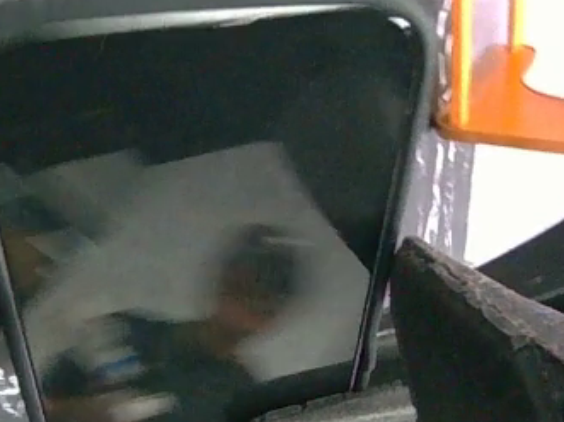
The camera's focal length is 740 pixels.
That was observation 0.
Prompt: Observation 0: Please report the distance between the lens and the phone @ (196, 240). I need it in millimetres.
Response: 129 mm

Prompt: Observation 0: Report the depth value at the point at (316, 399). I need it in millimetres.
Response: 173 mm

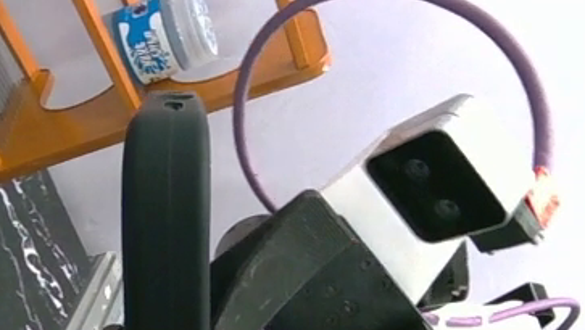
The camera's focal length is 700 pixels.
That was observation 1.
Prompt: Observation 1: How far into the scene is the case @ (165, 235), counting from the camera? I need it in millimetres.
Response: 94 mm

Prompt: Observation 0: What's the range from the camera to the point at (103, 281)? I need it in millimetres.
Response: 130 mm

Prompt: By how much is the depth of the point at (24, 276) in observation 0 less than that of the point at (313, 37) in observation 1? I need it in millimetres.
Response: 447 mm

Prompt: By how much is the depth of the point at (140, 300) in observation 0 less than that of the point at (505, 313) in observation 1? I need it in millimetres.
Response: 389 mm

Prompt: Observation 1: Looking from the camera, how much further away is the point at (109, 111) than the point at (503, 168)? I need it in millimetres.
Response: 330 mm

